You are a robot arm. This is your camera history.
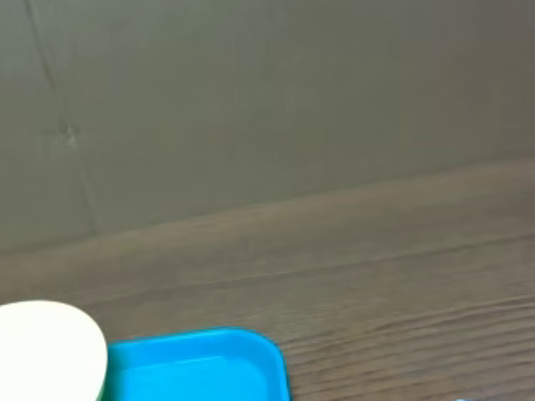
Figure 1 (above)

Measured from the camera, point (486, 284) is 42.9 cm away.
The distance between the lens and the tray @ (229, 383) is 35.9 cm.
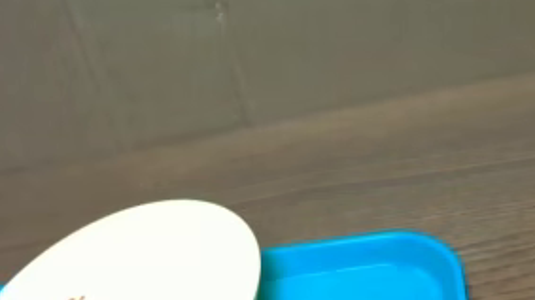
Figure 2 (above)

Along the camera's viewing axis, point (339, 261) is 39.9 cm out.
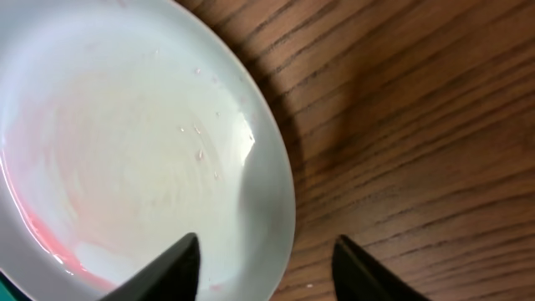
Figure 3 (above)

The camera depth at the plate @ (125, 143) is 13.5 cm.
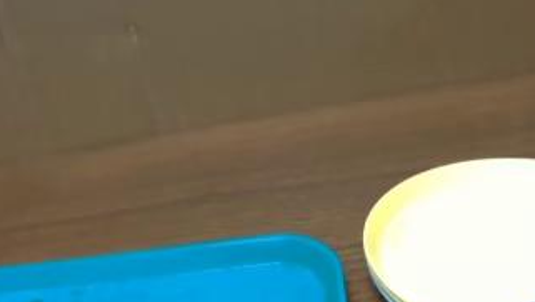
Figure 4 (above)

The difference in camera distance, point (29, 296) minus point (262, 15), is -17.2 cm.
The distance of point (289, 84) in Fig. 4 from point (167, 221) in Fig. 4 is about 22.8 cm.
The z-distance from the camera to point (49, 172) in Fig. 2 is 69.2 cm.
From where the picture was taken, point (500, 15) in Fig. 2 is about 56.2 cm away.
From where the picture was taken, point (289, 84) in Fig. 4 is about 61.8 cm away.
